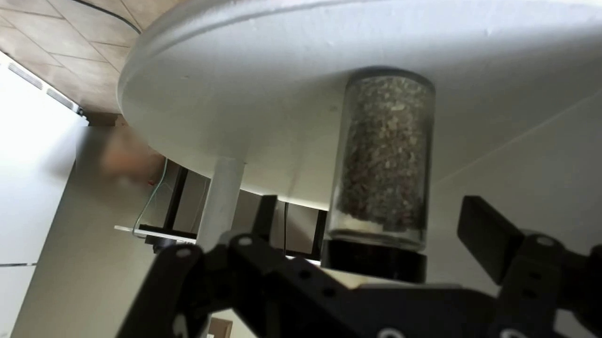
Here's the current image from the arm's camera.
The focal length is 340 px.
Estimate the distance from the camera to the point at x=261, y=274.
Answer: 0.096 meters
Please estimate how far the point at x=380, y=236 lies from the point at x=261, y=274.
Answer: 0.057 meters
What's the distance to the point at x=175, y=322 from the camera position?
Answer: 0.081 meters
Could you check if the point at x=439, y=108 is closer to the camera than 0.08 meters? Write 1 for yes and 0 for no.
Answer: 0
From the camera, how far is the point at x=527, y=41?
Answer: 0.125 meters
I'd like the distance from the camera to the point at x=380, y=236.
Answer: 0.134 meters
If I'm looking through this camera, how far away is the point at x=391, y=207?
Answer: 0.139 meters
